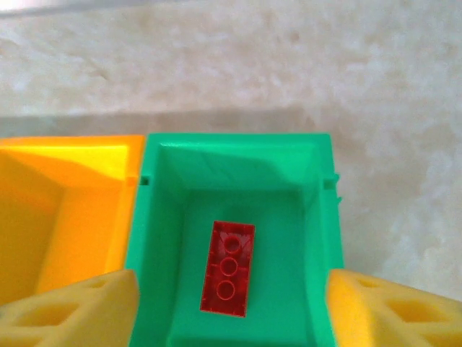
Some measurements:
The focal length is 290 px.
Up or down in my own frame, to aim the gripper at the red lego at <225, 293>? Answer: down
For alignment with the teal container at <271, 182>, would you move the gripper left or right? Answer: right
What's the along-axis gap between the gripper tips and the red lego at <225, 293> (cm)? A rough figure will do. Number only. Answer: 7
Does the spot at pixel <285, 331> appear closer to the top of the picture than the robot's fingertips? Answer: no
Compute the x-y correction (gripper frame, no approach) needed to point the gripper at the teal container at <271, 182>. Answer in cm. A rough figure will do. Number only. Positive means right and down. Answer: (3, 3)
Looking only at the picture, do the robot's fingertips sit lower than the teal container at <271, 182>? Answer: yes
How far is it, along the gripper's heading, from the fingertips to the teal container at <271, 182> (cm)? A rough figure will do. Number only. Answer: 14
